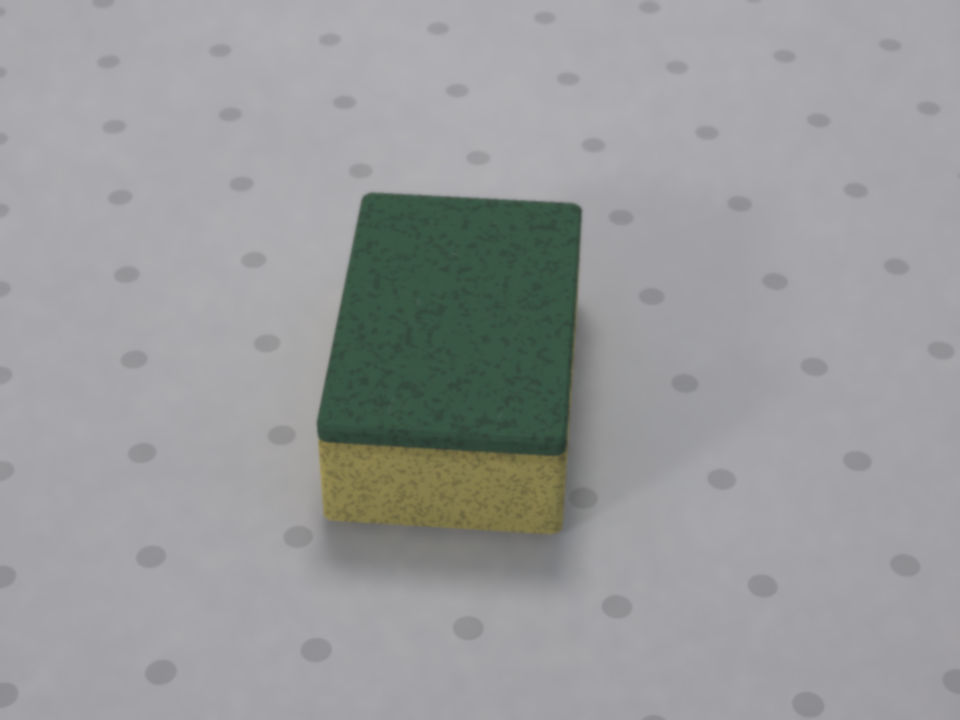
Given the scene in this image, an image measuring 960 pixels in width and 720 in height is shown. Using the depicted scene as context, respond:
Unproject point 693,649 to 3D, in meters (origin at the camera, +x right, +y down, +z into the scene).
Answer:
(0.050, 0.068, 0.462)

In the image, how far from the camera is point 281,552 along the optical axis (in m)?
0.483

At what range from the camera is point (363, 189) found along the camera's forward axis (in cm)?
59.0

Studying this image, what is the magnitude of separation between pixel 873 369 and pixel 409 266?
0.426ft

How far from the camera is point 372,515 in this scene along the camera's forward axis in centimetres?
48.6

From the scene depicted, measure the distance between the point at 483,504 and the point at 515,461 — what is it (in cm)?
1.7

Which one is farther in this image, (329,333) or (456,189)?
(456,189)

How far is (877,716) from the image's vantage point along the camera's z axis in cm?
44.8

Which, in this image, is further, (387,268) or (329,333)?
(329,333)

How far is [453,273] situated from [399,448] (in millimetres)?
59

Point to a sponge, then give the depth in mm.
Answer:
(453, 365), 483 mm

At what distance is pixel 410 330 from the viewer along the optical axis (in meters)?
0.492

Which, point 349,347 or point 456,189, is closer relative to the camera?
point 349,347

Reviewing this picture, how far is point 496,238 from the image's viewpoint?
0.519 meters

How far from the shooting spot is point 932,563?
48.2 centimetres

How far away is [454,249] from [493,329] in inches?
1.30

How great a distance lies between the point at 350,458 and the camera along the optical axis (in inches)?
18.62

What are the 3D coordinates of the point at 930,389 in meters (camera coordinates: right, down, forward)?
(0.121, 0.008, 0.527)
